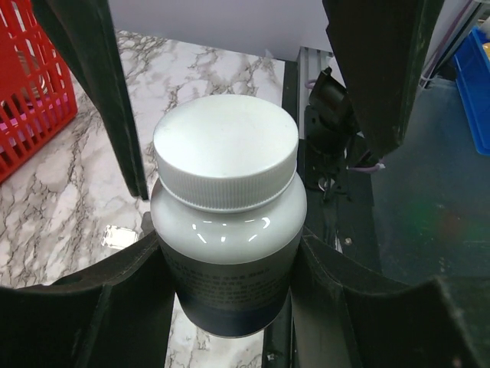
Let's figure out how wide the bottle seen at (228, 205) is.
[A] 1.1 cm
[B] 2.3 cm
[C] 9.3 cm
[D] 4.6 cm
[D] 4.6 cm
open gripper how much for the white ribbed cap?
3.5 cm
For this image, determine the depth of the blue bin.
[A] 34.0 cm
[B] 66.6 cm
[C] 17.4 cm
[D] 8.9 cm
[B] 66.6 cm
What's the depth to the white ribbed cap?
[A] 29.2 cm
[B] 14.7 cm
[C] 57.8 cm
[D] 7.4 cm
[D] 7.4 cm
